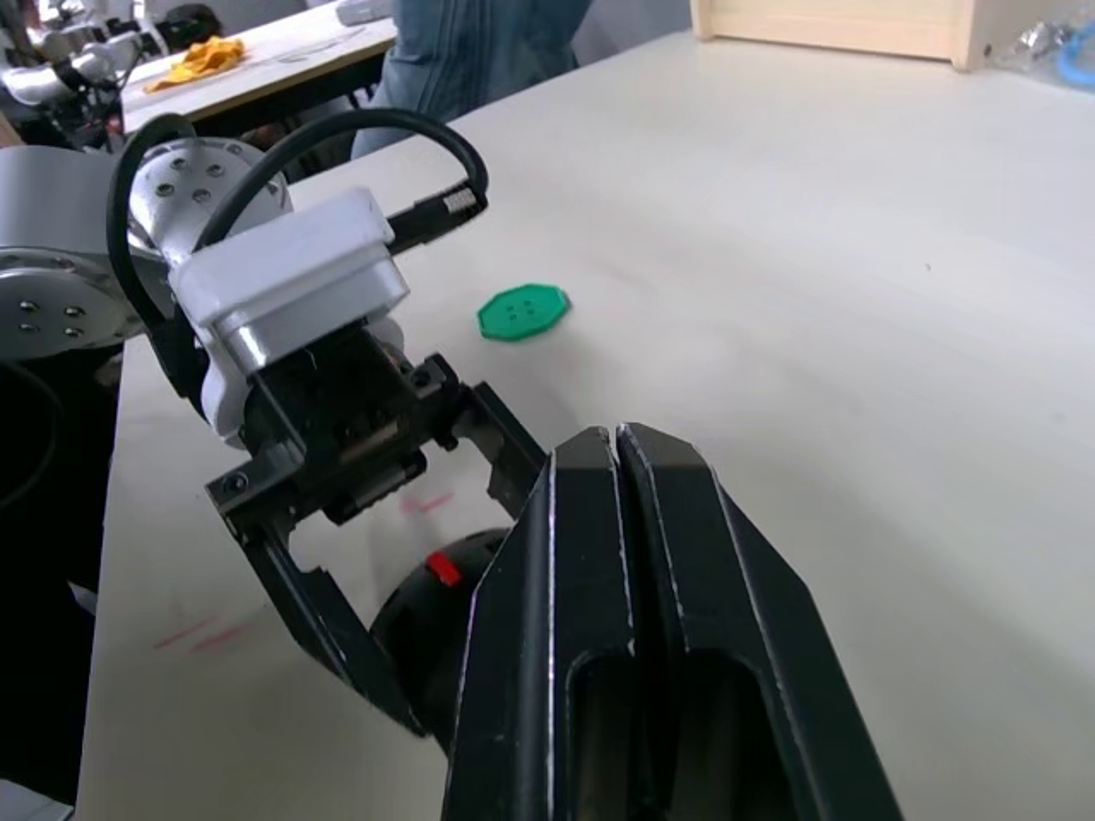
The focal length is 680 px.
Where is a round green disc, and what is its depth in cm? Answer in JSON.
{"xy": [522, 312], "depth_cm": 36.6}
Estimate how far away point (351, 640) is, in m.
0.167
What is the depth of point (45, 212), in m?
0.220
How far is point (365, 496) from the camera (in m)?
0.213
